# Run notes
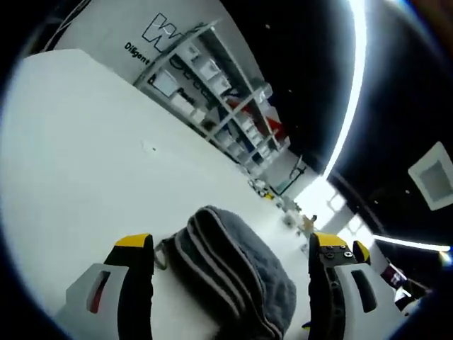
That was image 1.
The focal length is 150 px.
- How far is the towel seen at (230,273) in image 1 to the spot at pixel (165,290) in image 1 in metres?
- 0.07 metres.
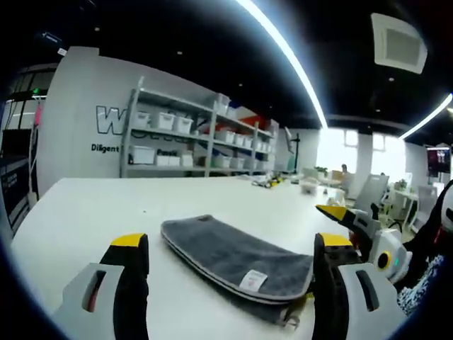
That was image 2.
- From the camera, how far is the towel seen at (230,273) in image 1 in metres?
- 0.11 metres.
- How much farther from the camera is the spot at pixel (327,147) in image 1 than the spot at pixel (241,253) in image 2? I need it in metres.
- 3.34 metres.
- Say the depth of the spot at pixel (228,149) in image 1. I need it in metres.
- 3.43 metres.
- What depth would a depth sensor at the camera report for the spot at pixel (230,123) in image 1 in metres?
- 3.59 metres.
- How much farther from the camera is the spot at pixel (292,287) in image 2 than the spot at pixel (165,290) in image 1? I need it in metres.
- 0.06 metres.
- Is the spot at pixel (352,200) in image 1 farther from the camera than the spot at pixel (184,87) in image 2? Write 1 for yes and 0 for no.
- 1
